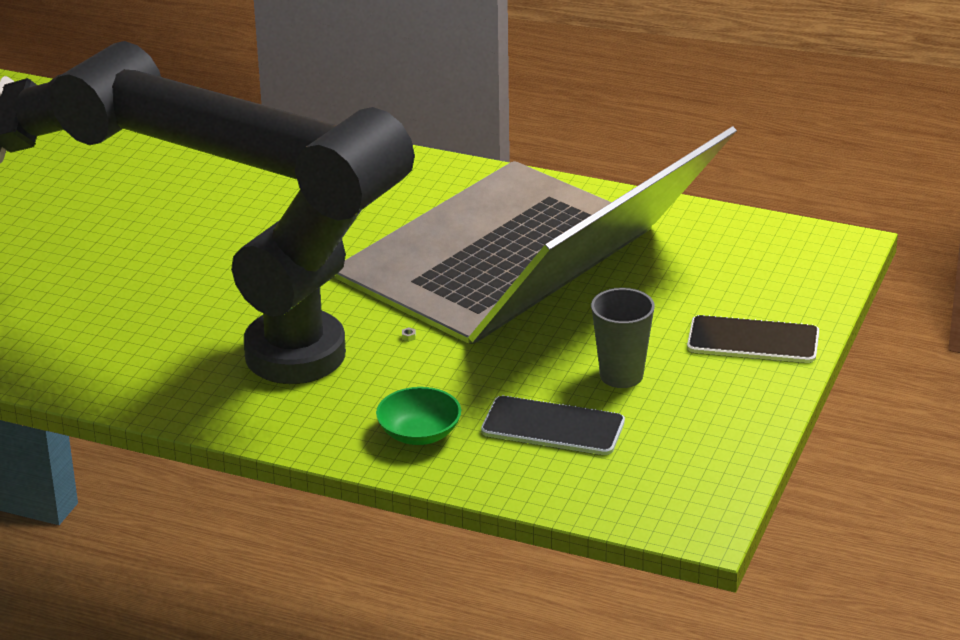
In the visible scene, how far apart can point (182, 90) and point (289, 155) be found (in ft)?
0.62

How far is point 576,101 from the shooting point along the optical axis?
195.85 inches

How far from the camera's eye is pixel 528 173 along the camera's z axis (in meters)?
3.23

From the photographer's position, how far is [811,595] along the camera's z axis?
3692mm

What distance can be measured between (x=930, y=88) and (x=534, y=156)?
2.782ft

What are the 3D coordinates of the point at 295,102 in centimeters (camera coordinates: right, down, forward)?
(-33.8, -39.8, 449.7)

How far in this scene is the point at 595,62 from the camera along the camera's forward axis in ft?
16.77

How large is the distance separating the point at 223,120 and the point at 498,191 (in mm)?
538

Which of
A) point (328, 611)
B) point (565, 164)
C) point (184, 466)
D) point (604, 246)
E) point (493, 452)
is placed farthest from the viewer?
point (565, 164)

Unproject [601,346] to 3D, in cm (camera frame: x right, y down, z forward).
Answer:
(13.9, 3.0, 281.8)

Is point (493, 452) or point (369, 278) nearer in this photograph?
point (493, 452)

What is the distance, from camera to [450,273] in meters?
3.03

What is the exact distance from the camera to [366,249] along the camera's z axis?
121.23 inches

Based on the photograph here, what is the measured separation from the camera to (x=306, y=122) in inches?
106.73

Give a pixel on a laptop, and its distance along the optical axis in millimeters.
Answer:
(501, 236), 3099 millimeters

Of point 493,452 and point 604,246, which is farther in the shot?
point 604,246

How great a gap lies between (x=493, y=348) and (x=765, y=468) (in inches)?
15.12

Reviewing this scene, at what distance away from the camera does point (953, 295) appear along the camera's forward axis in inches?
171.72
